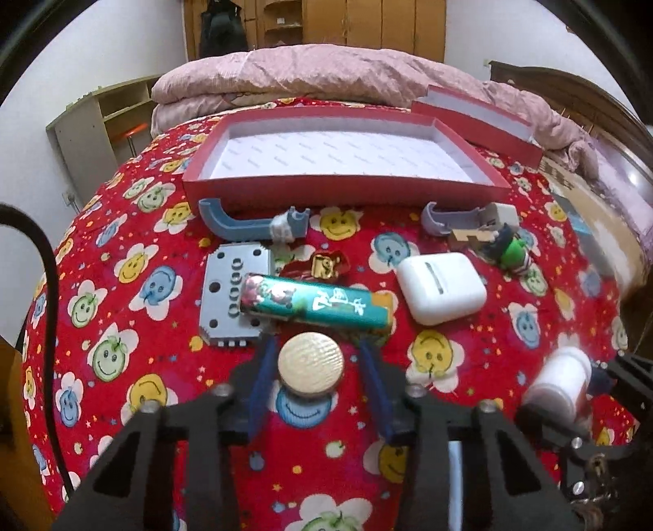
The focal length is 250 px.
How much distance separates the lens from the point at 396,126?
271 millimetres

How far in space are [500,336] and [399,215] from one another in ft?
0.375

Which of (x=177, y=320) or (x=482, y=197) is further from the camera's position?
(x=482, y=197)

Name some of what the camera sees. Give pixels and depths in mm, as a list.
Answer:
- empty red box (343, 163): 217 mm
- grey perforated plate (233, 300): 131 mm
- blue hook (249, 223): 155 mm
- round gold tin (310, 364): 109 mm
- white earbud case (441, 287): 123 mm
- green lighter (312, 301): 122 mm

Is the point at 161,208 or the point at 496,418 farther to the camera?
the point at 161,208

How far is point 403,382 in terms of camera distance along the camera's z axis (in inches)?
3.33

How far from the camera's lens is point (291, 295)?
12.3 cm

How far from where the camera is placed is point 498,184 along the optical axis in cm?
18.3

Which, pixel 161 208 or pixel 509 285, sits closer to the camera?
pixel 509 285

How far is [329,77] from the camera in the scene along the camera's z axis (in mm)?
523

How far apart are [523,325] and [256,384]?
173 mm

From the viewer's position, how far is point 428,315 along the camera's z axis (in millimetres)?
120

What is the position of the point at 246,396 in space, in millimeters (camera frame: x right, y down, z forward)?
(-23, 39, 74)

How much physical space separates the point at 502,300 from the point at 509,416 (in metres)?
0.081

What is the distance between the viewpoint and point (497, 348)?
120mm

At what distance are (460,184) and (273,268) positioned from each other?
152mm

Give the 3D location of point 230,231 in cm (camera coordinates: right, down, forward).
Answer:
(-5.4, -3.0, 15.0)

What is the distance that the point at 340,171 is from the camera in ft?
0.686
